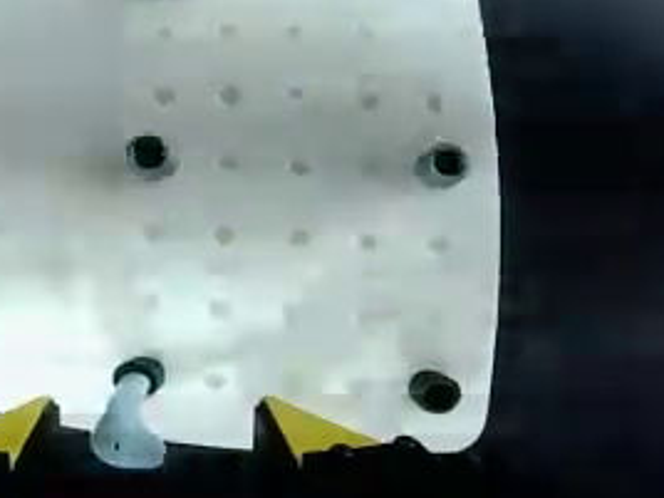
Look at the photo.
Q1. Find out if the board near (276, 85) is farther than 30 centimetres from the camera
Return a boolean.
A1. false

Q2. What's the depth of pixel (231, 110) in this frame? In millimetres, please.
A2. 144 millimetres

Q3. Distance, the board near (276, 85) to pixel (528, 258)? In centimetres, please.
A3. 9.2 centimetres

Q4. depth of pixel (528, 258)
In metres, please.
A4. 0.156 metres

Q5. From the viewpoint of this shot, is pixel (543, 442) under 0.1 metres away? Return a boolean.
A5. false

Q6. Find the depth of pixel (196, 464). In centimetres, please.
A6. 14.3 centimetres

